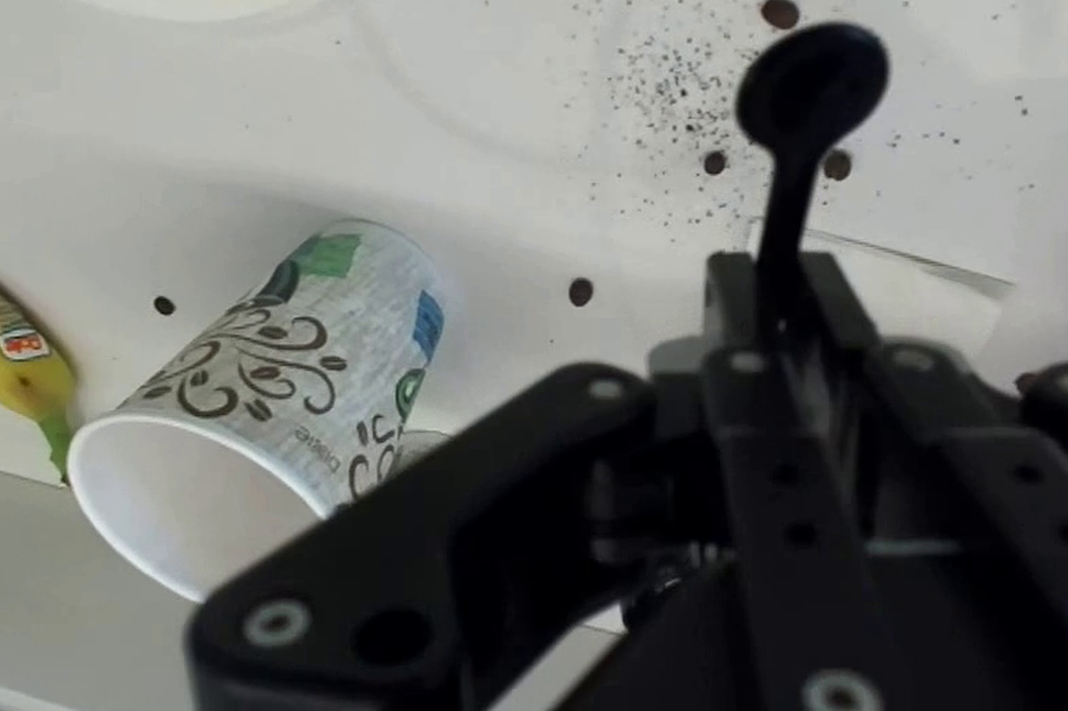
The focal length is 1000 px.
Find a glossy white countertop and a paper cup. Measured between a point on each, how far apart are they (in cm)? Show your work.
Glossy white countertop: pixel (508, 96), depth ≈ 31.3 cm
Paper cup: pixel (291, 343), depth ≈ 29.9 cm
Gap in the image plane ≈ 9.9 cm
Depth gap = 31.3 - 29.9 = 1.4 cm
Total distance = √(gap in the image plane² + depth gap²) = √(9.9² + 1.4²) = 10.0 cm
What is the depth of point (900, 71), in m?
0.275
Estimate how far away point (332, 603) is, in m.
0.086
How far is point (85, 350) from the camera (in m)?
0.446
